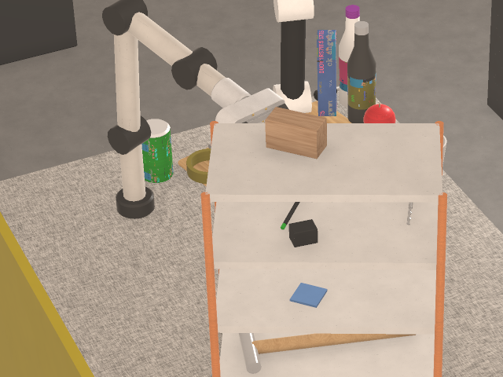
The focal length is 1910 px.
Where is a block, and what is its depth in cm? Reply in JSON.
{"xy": [303, 233], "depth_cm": 322.8}
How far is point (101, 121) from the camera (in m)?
5.36
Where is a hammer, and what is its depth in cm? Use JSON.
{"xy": [299, 343], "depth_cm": 343.9}
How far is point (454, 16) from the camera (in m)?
5.76
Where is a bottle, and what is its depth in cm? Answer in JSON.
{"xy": [361, 75], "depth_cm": 399.5}
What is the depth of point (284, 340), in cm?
343.9
